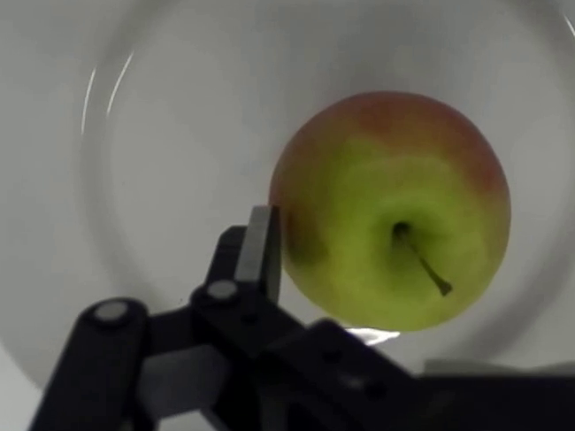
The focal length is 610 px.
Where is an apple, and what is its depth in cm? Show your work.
Location: (403, 207)
Edge pixels: (369, 93), (416, 330)
Size in the image = √((416 − 369)² + (330 − 93)²) = 242 px
Real size ≈ 6.2 cm
Distance = focal length × real size / size in the image = 610 × 6.2 / 242 = 15.6 cm
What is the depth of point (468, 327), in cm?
22.9
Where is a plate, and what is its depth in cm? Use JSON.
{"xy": [15, 102], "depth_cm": 19.1}
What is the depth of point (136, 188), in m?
0.211
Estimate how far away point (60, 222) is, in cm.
20.5
